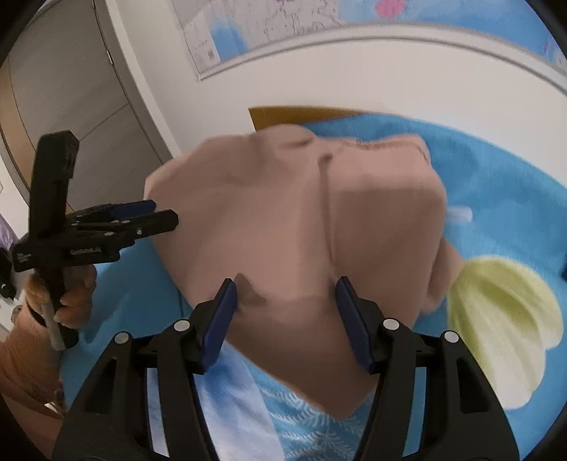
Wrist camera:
camera depth of the surface at (x=277, y=116):
311 mm
distance camera to the surface at (x=347, y=222):
133 mm
the surface at (x=394, y=213) distance to camera:
124 mm
which farther the surface at (x=223, y=410) or the surface at (x=426, y=112):
the surface at (x=426, y=112)
